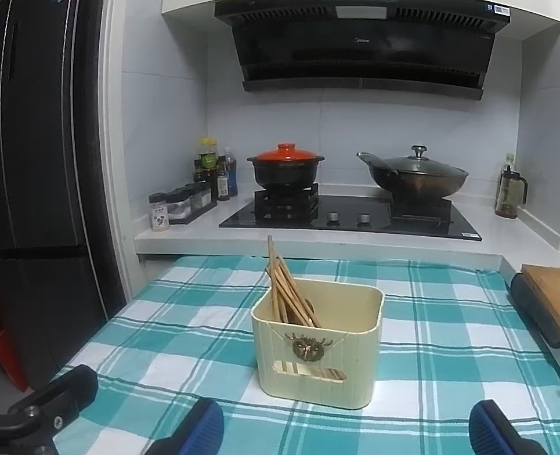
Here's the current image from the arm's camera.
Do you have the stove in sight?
yep

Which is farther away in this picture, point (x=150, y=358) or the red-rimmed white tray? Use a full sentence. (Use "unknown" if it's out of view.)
unknown

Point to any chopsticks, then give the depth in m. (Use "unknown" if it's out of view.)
(x=287, y=287), 0.508 m

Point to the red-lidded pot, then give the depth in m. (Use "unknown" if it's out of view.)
(x=287, y=168), 1.100 m

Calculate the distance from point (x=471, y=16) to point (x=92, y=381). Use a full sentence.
Measured in 3D, the distance from point (x=471, y=16) to point (x=92, y=381) is 1.158 m.

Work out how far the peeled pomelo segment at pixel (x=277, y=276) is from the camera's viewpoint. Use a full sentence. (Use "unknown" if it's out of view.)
unknown

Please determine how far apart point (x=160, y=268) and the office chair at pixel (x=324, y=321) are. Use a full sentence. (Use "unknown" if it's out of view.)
unknown

